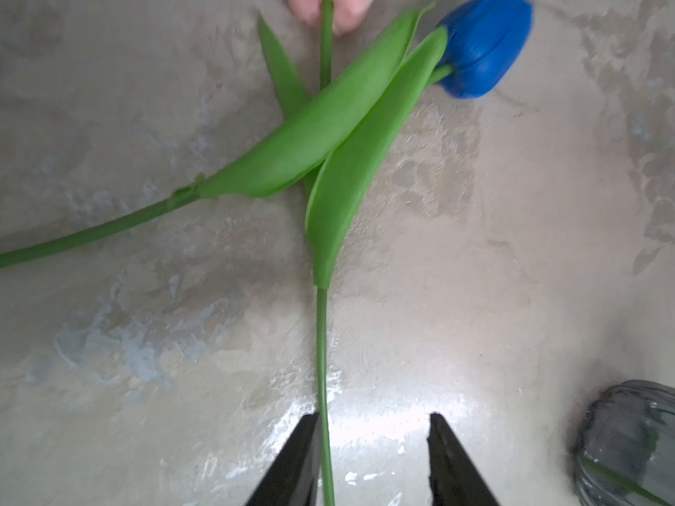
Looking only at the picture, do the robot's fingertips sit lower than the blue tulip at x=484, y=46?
Yes.
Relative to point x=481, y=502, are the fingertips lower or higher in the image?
Higher.
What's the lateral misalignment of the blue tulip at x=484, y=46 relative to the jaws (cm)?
5.1 cm to the right.
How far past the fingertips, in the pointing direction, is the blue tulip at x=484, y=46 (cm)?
9.3 cm.
